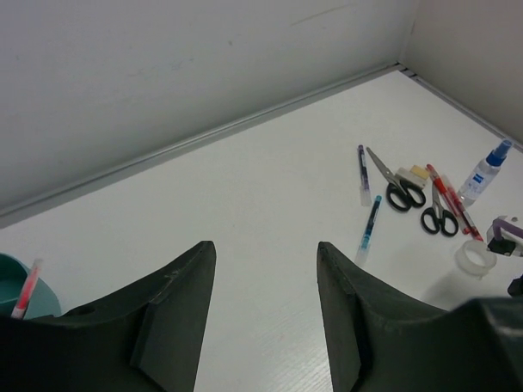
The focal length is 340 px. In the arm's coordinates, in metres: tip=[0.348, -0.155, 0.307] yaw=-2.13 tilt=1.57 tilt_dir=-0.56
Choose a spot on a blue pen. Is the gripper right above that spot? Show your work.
Blue pen: at (364, 247)
Spot straight below the gripper: (263, 390)
Error right in the picture ~ 0.148 m
Error up in the picture ~ 0.197 m
Picture right, in the arm's axes = (cos(yaw), sin(yaw)) = (cos(-2.13), sin(-2.13)) = (-0.531, -0.848)
Picture up, in the arm's axes = (-sin(yaw), cos(yaw)) = (0.848, -0.531)
Move = error right * picture right + error up * picture up = 0.148 * (-0.531, -0.848) + 0.197 * (0.848, -0.531) = (0.088, -0.230) m
Target = tip + move = (0.348, -0.155) + (0.088, -0.230) = (0.436, -0.385) m
Distance to move = sqrt(0.088**2 + (-0.230)**2) = 0.246 m
Lined up (within 0.02 m)? 0.246 >= 0.02, so no
